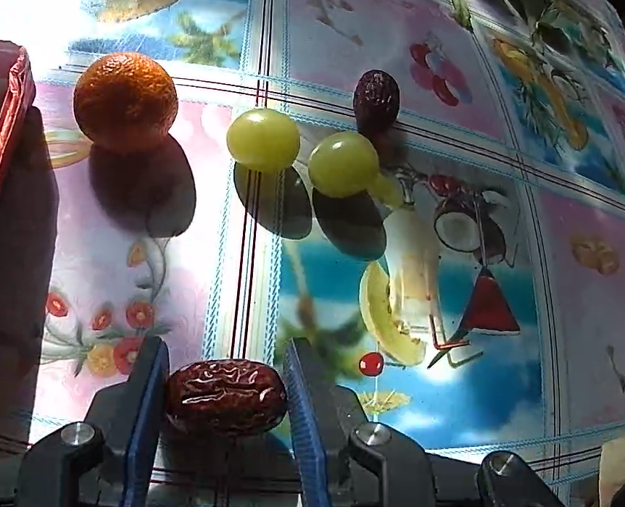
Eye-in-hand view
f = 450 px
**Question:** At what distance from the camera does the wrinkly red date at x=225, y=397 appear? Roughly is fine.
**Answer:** around 10 cm

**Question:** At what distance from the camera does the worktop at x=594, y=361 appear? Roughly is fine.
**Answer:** around 19 cm

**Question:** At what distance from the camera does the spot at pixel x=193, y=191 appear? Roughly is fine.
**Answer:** around 15 cm

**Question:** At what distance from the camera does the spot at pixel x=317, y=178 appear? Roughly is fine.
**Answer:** around 16 cm

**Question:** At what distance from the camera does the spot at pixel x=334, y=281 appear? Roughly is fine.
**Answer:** around 16 cm

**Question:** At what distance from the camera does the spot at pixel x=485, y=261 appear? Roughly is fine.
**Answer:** around 19 cm

